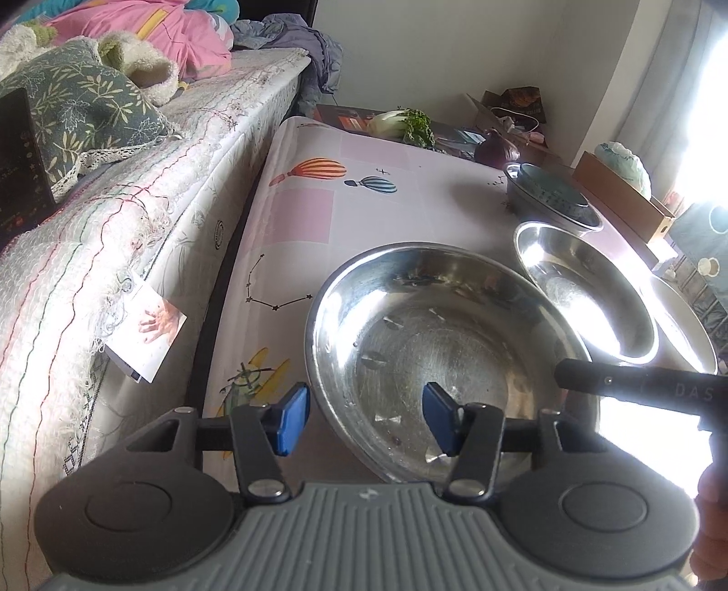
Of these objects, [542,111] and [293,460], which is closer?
[293,460]

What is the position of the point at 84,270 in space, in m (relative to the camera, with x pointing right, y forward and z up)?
(-0.150, 0.131, 0.020)

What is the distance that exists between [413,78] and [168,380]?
6.285ft

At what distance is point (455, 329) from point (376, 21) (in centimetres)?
186.4

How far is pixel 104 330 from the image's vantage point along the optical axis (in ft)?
0.495

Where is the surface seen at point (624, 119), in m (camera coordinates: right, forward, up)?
(1.281, 1.128, 0.945)

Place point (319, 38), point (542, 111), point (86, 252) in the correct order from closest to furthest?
point (86, 252), point (319, 38), point (542, 111)

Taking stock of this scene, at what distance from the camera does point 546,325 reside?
0.216m

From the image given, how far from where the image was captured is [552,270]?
0.341m

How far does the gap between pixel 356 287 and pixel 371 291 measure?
1.2 cm

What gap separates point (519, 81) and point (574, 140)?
0.575 m

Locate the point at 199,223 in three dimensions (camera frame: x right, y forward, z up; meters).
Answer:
(-0.202, 0.362, 0.102)

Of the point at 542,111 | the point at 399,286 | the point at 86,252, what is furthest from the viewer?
the point at 542,111

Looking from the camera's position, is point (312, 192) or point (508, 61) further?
point (508, 61)

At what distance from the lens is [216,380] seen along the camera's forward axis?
0.210m

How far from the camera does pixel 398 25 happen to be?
4.344 feet

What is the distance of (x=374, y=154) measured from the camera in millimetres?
454

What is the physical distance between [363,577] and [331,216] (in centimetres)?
31.0

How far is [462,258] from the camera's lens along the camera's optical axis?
0.247m

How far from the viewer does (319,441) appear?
0.172 m

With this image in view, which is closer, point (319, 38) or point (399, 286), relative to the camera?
point (399, 286)

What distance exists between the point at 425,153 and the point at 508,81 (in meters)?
1.674

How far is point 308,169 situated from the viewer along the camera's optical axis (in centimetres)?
38.2
